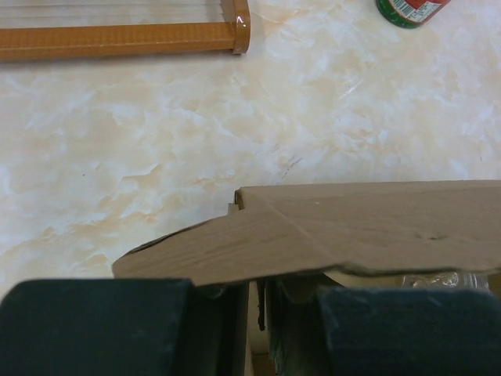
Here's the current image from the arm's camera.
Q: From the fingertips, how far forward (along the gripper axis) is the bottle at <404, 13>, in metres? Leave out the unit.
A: 0.222
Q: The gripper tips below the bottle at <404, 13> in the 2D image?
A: yes
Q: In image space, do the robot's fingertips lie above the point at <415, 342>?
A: yes
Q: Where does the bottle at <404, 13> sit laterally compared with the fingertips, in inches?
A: 5.3 right
